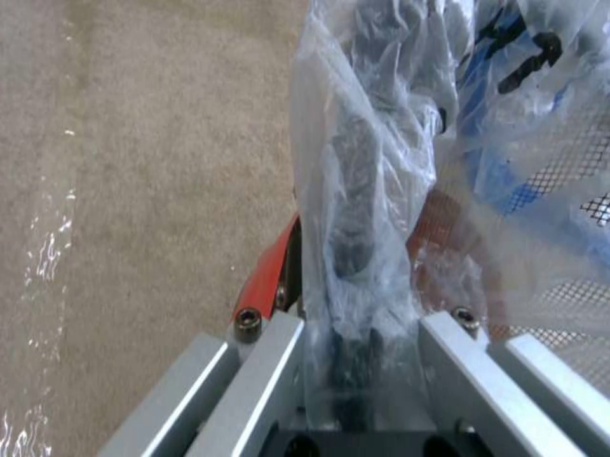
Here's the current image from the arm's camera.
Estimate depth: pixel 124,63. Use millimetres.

537

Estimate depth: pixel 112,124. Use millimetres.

487

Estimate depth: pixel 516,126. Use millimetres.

156

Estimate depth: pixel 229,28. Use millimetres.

678

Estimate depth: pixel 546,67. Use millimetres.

142

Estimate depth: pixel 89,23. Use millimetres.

537

